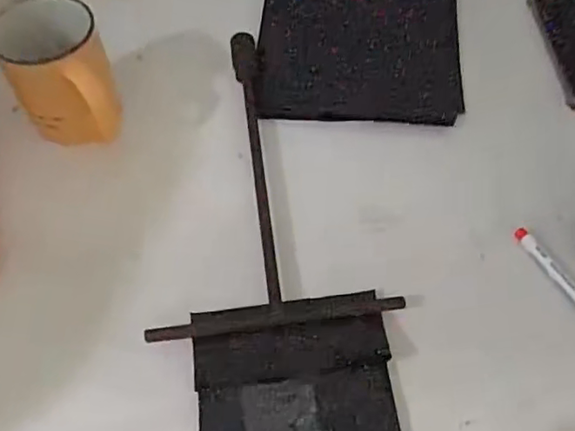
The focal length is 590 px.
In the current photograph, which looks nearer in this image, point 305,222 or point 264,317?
point 264,317

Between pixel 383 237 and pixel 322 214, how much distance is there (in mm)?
53

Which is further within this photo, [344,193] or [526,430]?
[344,193]

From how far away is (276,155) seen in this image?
50.5 centimetres

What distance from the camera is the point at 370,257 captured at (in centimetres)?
45.3

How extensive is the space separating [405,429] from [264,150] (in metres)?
0.251

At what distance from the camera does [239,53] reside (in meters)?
0.557

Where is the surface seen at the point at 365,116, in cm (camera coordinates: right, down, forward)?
(7.0, -8.9, 52.3)

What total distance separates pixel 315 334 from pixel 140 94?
298 mm

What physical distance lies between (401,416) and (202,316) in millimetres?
153

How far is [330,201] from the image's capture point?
18.99 inches

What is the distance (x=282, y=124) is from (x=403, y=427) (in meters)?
0.274

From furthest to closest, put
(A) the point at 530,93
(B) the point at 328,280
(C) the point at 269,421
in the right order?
(A) the point at 530,93 → (B) the point at 328,280 → (C) the point at 269,421

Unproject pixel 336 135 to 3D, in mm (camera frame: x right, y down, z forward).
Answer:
(43, -71, 517)

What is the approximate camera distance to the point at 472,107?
1.781 feet

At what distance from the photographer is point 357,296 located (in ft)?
1.415

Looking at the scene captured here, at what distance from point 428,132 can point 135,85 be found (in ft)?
0.921

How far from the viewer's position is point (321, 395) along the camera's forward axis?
38.3 centimetres

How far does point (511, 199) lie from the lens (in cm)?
48.4

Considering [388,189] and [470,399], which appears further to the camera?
[388,189]

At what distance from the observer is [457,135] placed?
19.89 inches

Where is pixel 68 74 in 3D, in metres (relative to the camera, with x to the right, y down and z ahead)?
(-0.164, -0.106, 0.454)

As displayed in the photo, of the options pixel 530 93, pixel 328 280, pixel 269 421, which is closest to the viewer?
pixel 269 421
